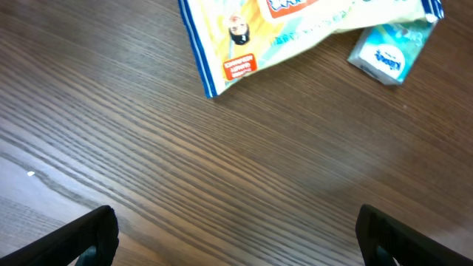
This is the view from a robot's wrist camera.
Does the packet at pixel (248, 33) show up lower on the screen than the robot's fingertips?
no
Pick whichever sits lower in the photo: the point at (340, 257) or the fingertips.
the point at (340, 257)
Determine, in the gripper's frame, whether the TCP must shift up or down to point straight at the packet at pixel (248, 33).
up
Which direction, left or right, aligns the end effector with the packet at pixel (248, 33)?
right
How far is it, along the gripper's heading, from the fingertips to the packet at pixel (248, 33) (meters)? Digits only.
0.147
